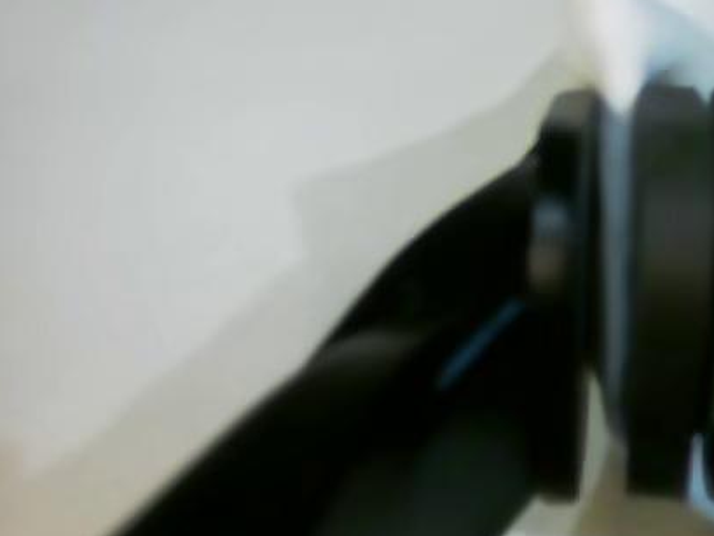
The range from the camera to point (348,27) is 21.4 cm.
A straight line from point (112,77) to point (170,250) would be 3.9 cm long.
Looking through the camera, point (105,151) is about 21.4 cm away.
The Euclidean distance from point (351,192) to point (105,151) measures 4.9 cm.
